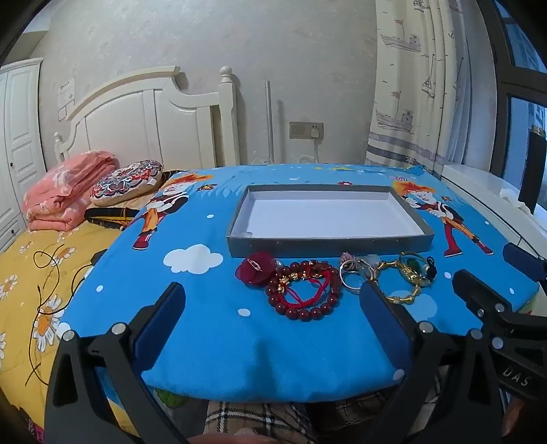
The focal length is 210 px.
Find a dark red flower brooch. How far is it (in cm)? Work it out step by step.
Pixel: (254, 271)
Edges: (244, 259), (270, 278)
Span in the image = √((270 − 244)² + (278 − 259)²) = 32 px
True span ≈ 3.7 cm
Distance from the camera = focal length × true span / span in the image = 210 × 3.7 / 32 = 24.3 cm
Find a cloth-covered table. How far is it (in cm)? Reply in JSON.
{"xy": [273, 358], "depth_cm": 15.5}
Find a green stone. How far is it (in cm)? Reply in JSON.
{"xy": [415, 270], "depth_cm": 21.8}
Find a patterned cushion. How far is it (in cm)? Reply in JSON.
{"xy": [128, 181], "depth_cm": 68.2}
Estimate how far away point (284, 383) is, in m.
0.134
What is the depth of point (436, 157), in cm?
49.8
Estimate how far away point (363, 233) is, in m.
0.303
